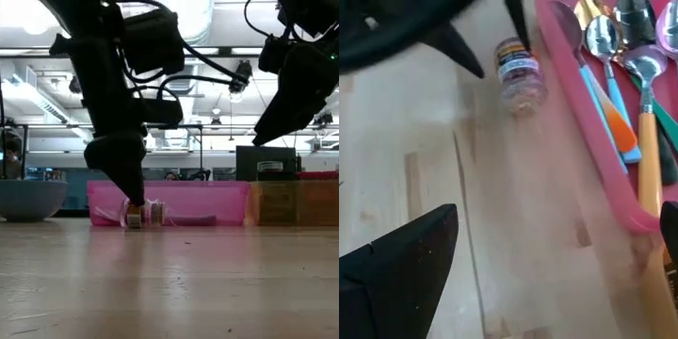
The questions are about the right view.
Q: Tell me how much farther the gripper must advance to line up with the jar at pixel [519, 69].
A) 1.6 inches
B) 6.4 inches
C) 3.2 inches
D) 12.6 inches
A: B
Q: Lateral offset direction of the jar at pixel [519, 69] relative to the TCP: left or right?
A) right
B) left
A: B
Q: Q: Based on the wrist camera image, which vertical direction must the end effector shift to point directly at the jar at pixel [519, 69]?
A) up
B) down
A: A
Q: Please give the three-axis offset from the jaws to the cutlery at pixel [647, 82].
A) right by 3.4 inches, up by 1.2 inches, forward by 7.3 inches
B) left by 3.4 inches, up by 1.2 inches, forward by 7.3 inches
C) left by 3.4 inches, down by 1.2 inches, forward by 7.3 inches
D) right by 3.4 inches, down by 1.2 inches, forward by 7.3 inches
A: A
